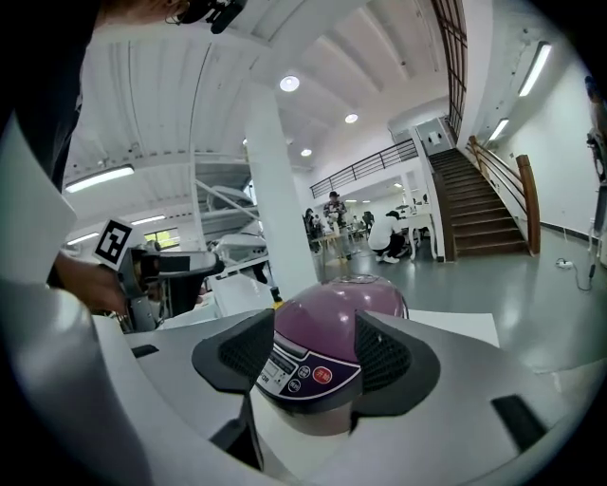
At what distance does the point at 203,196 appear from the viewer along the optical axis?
1.352 metres

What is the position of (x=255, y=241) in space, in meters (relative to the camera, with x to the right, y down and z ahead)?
(-0.455, -0.004, 1.140)

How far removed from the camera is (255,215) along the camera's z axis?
1091 mm

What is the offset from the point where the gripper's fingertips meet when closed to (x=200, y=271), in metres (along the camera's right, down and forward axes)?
(-0.140, -0.013, 0.055)

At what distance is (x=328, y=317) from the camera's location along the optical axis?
8.66 inches

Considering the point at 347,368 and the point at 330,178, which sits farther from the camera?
the point at 330,178

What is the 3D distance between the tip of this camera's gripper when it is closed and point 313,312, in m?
0.154

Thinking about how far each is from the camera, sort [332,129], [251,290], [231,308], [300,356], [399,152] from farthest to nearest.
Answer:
[332,129], [399,152], [251,290], [231,308], [300,356]

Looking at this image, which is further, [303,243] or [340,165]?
[340,165]

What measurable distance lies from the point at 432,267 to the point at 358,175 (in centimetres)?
584.7

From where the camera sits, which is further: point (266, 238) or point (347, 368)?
point (266, 238)

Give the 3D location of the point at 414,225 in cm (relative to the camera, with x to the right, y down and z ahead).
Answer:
(173.8, -27.8, 207.3)

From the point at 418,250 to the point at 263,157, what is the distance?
3.133 metres

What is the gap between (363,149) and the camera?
19.368 feet

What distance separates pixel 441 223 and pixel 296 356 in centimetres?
240.6

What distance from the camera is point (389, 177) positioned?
5.299 m

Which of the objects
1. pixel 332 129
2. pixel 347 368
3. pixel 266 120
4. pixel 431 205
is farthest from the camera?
pixel 332 129

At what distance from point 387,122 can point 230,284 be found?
8091 millimetres

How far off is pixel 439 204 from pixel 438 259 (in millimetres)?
829

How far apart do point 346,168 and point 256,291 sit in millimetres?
6908

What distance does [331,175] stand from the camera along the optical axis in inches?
291.73

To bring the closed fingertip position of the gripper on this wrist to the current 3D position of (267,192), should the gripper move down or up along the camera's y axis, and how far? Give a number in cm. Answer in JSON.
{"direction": "up", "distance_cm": 40.4}

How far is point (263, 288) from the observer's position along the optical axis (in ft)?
5.243

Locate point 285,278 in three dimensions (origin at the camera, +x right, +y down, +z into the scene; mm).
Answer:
(-175, 259, 990)

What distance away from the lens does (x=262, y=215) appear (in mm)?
1023

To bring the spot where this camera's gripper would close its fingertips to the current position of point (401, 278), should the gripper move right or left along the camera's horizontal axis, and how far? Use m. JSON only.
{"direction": "right", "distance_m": 1.236}

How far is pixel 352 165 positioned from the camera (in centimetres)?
625.5
